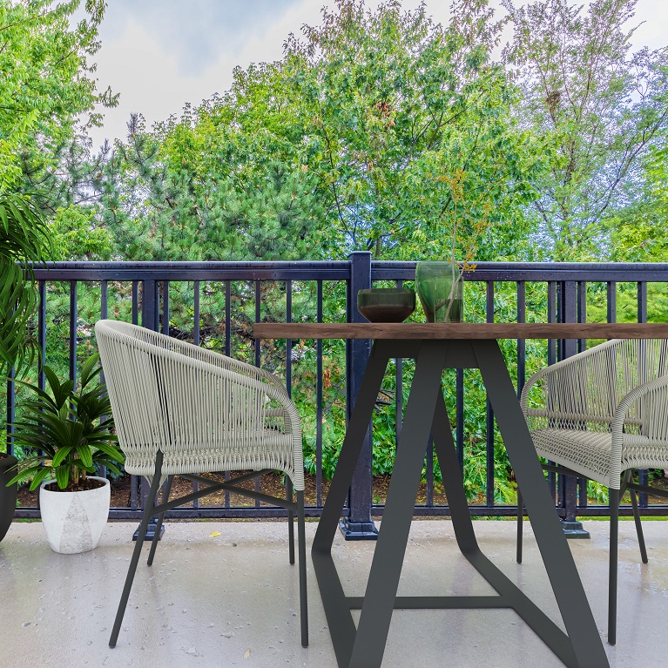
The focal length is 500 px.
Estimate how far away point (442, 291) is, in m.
1.479
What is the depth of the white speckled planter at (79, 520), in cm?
178.8
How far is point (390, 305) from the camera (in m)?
1.489
